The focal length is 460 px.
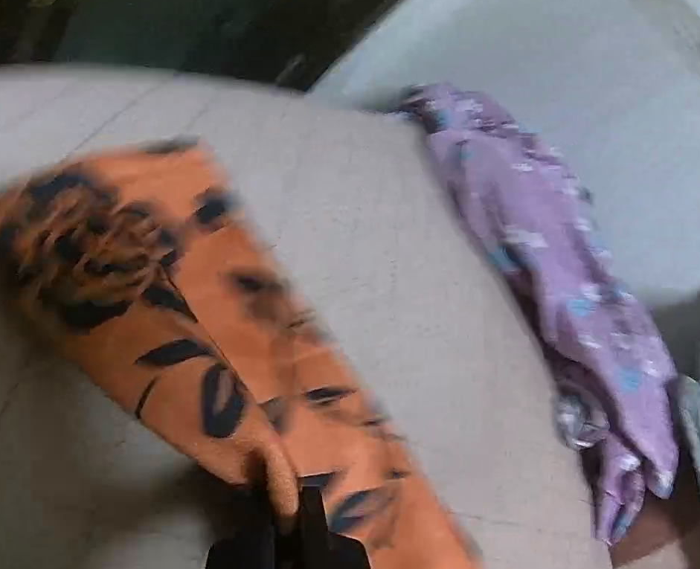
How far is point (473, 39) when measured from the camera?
0.833 metres

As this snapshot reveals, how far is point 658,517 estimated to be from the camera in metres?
0.471

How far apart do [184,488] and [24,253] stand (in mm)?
86

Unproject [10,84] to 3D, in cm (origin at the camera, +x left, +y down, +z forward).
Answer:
(14.3, -10.2, 15.0)

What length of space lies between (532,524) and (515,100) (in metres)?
0.789

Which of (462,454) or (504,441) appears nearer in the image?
(462,454)

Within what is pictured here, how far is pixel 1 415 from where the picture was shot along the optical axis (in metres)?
0.090

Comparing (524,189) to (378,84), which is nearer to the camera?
(524,189)

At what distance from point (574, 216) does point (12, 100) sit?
646 millimetres

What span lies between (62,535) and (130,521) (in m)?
0.020

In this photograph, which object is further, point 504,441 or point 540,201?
point 540,201

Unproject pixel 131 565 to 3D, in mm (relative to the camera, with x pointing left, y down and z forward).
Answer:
(57, 73, 92)

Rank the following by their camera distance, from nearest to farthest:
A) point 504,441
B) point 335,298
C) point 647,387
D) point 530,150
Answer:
point 335,298, point 504,441, point 647,387, point 530,150

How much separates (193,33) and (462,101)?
0.503 m

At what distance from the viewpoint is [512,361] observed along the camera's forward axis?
0.371 metres

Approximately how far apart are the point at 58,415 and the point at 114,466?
0.022 m

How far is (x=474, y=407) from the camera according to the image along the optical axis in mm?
273

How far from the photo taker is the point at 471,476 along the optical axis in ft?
0.758

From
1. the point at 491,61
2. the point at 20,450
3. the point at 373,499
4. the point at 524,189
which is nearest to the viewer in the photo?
the point at 20,450

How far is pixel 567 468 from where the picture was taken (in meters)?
0.377

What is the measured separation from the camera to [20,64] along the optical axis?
0.419 m

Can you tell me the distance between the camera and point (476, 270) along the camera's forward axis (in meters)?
0.417

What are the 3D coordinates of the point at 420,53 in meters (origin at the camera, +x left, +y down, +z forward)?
(-0.167, -0.506, 0.895)
